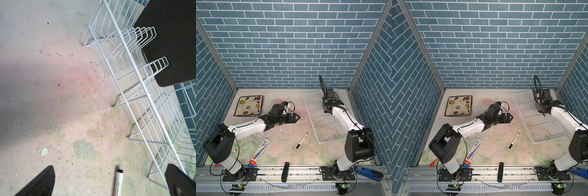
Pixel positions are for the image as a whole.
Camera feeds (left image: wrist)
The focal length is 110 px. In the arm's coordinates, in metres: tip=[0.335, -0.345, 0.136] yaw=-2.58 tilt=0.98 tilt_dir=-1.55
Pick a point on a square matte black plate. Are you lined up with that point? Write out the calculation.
Square matte black plate: at (180, 37)
Spot straight below the gripper: (62, 158)
Offset right in the image ≈ 0.175 m
Offset up in the image ≈ 0.224 m
Image right, in the arm's axes = (cos(yaw), sin(yaw)) = (cos(-2.58), sin(-2.58)) = (-0.846, -0.533)
Image up, in the arm's axes = (-sin(yaw), cos(yaw)) = (0.533, -0.846)
Move = offset right × image right + offset up × image up = 0.175 × (-0.846, -0.533) + 0.224 × (0.533, -0.846) = (-0.029, -0.283) m
Target = tip + move = (0.335, -0.345) + (-0.029, -0.283) = (0.306, -0.628) m
Distance to move = √((-0.029)² + (-0.283)²) = 0.284 m
Lined up (within 0.02 m)? 0.284 ≥ 0.02, so no
